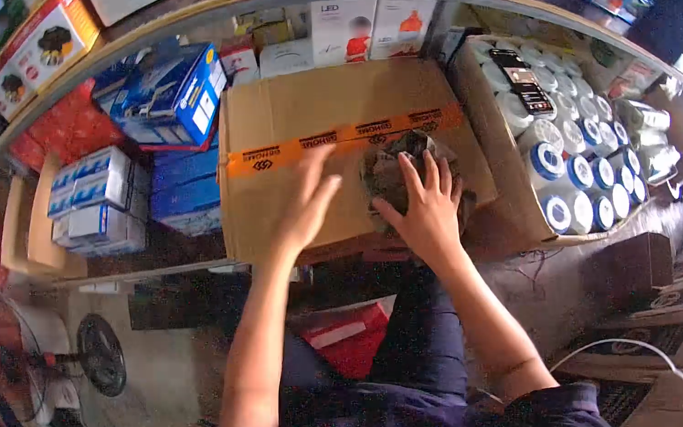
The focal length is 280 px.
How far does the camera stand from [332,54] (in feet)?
1.50

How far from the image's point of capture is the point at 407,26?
1.368 feet

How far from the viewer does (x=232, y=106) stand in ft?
1.51

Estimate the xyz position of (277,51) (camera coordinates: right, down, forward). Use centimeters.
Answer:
(-14.0, -32.9, 50.1)

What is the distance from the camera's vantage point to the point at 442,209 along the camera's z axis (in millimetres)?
327

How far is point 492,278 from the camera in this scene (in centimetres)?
100.8

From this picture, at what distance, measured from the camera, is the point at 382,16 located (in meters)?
0.39

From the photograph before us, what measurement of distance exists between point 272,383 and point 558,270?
1.29 meters

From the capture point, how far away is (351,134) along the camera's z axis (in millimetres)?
464

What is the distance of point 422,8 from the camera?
14.83 inches

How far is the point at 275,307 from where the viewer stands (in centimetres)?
31.6

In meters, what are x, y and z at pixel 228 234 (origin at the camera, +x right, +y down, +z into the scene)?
(-0.166, 0.031, 0.387)

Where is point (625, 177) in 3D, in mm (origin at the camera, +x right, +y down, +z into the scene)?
(574, -73, 347)
